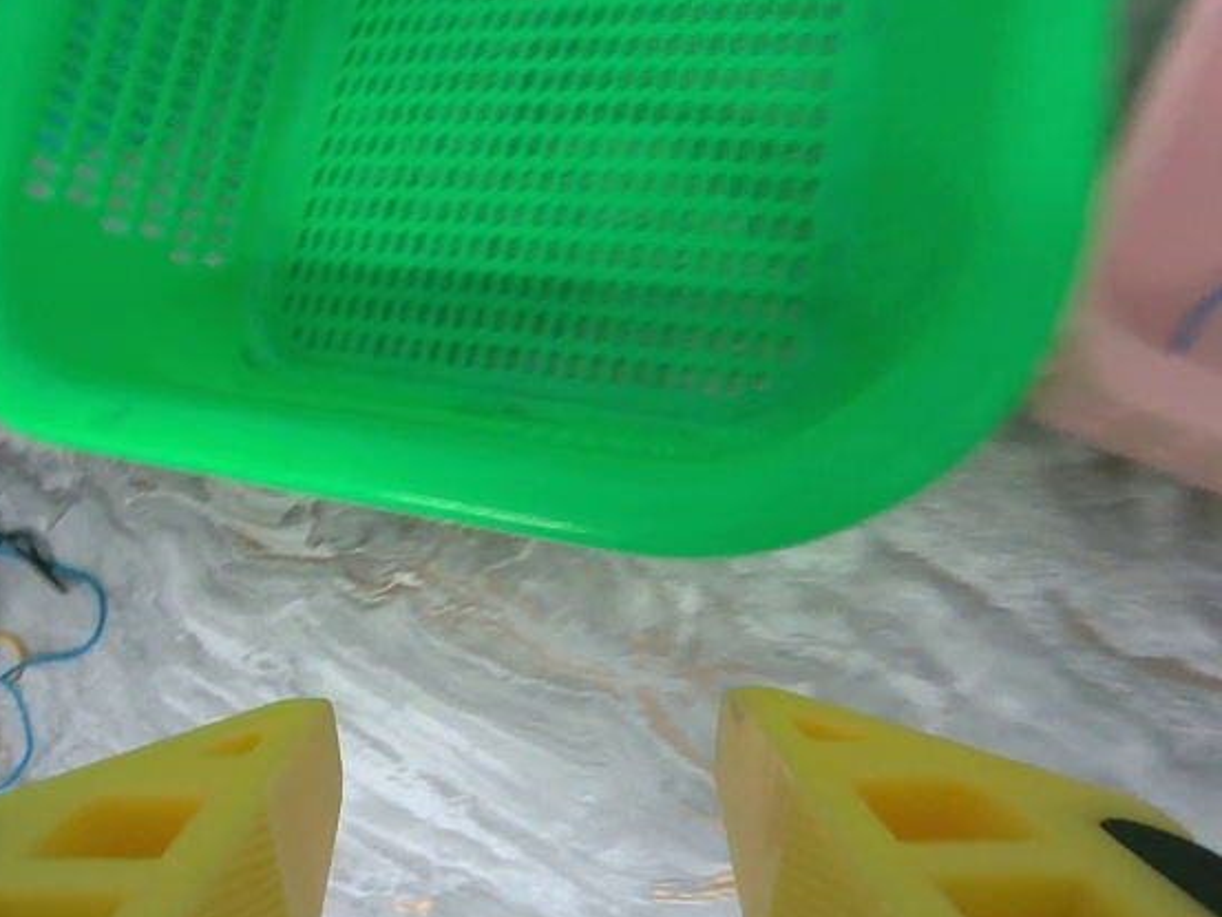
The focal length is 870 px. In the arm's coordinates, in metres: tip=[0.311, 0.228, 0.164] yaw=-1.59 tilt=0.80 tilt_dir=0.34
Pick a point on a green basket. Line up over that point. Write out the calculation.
Green basket: at (635, 213)
Going straight down, the gripper lands at: (716, 692)
Gap right in the picture ≈ -0.012 m
Gap up in the picture ≈ 0.139 m
Picture right, in the arm's axes = (cos(yaw), sin(yaw)) = (cos(-1.59), sin(-1.59)) = (-0.019, -1.000)
Picture up, in the arm's axes = (-sin(yaw), cos(yaw)) = (1.000, -0.019)
Move = gap right × picture right + gap up × picture up = -0.012 × (-0.019, -1.000) + 0.139 × (1.000, -0.019) = (0.139, 0.009) m
Goal = tip + move = (0.311, 0.228) + (0.139, 0.009) = (0.450, 0.237) m
Length of the move = √(0.139² + 0.009²) = 0.139 m
Lined up before moving (within 0.02 m)? 0.139 ≥ 0.02, so no
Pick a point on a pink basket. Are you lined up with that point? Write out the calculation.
Pink basket: at (1130, 385)
Going straight down, the gripper lands at: (716, 692)
Gap right in the picture ≈ 0.082 m
Gap up in the picture ≈ 0.050 m
Picture right, in the arm's axes = (cos(yaw), sin(yaw)) = (cos(-1.59), sin(-1.59)) = (-0.019, -1.000)
Picture up, in the arm's axes = (-sin(yaw), cos(yaw)) = (1.000, -0.019)
Move = gap right × picture right + gap up × picture up = 0.082 × (-0.019, -1.000) + 0.050 × (1.000, -0.019) = (0.048, -0.083) m
Goal = tip + move = (0.311, 0.228) + (0.048, -0.083) = (0.359, 0.145) m
Length of the move = √(0.048² + (-0.083)²) = 0.096 m
Lined up (within 0.02 m)? 0.096 ≥ 0.02, so no
